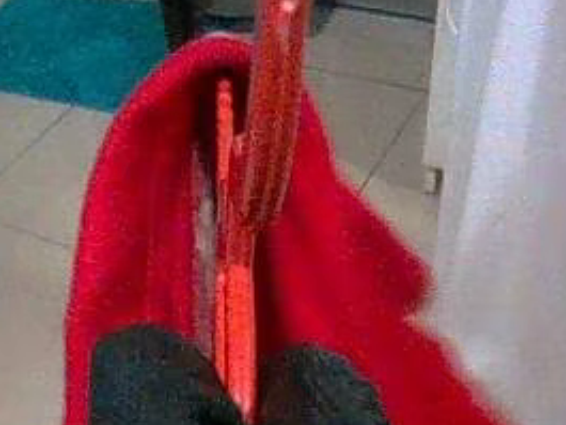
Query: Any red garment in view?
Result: yep
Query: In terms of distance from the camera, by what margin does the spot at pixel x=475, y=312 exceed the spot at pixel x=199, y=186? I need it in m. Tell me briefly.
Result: Around 0.467 m deeper.
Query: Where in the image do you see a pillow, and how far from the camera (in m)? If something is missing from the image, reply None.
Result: None
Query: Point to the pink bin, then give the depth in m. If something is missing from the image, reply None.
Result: None
